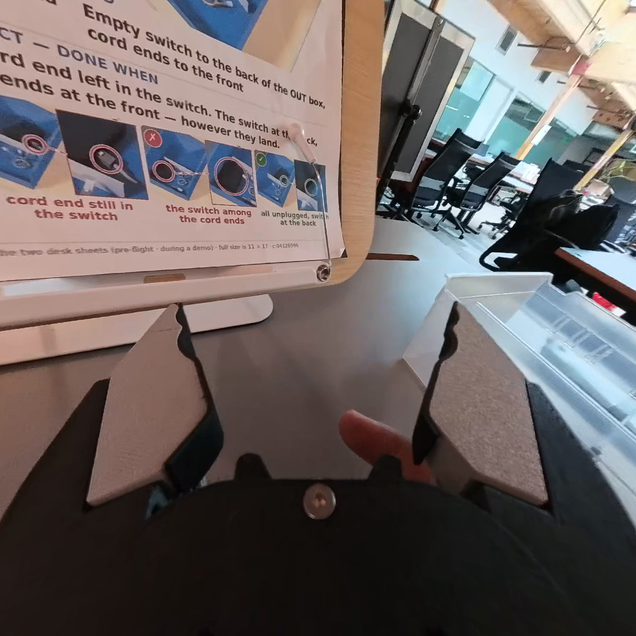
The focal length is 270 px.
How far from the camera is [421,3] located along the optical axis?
0.511m

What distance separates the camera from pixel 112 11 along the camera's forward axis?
0.110 m

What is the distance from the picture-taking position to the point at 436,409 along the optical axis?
0.072 metres

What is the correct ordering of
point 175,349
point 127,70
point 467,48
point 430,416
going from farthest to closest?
1. point 467,48
2. point 127,70
3. point 175,349
4. point 430,416

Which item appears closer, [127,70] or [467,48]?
[127,70]

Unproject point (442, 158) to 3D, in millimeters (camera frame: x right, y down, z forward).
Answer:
(1028, -1316, 2206)

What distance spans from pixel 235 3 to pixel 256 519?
0.218 m

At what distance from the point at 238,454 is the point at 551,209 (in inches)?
80.27

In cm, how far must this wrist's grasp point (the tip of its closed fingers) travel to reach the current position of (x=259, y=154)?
9.1

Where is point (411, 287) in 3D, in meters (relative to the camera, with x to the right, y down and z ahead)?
(0.147, -0.049, 0.418)

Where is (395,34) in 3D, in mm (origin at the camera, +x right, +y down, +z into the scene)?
(151, -557, 524)

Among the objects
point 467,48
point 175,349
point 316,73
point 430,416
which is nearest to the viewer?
point 430,416

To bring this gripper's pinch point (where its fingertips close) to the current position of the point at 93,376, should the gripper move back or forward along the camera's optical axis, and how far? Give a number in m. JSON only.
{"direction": "forward", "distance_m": 0.026}

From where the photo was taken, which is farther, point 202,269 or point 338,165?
point 338,165

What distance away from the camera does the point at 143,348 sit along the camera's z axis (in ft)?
0.303

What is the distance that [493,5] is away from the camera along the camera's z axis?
4.596m

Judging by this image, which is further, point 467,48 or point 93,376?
point 467,48

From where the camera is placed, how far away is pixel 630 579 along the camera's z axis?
44 mm

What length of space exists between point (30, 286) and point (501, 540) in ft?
0.532

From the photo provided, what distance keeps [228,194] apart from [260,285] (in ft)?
0.178

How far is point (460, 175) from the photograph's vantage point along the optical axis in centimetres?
419.4

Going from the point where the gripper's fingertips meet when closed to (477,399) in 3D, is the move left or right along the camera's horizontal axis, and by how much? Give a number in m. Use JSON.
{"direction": "right", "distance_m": 0.045}

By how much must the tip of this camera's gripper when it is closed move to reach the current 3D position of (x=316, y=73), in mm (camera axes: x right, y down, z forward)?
(0, -142, 18)

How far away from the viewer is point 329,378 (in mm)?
238

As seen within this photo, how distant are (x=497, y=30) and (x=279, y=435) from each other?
7802 mm

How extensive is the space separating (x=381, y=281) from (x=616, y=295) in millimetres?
1385

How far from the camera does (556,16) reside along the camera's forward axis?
4309mm
